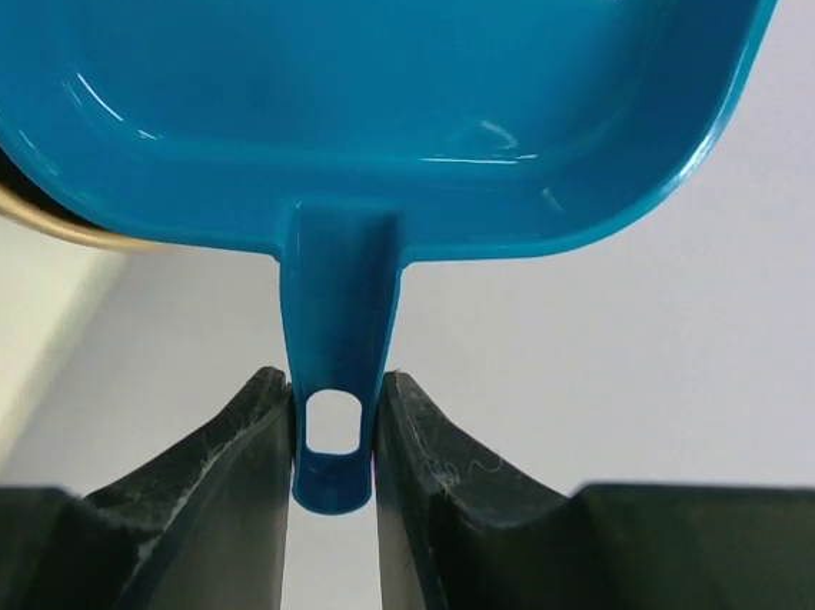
Planning a pinch grasp: is the dustpan handle narrower than the 4cm finger gap? Write 1 for yes and 0 for no.

1

Looking at this photo, what's the depth of the dustpan handle? (in cm)

I'd estimate 10.5cm.

What is the depth value of the blue plastic dustpan? (in cm)

11.4cm from the camera.

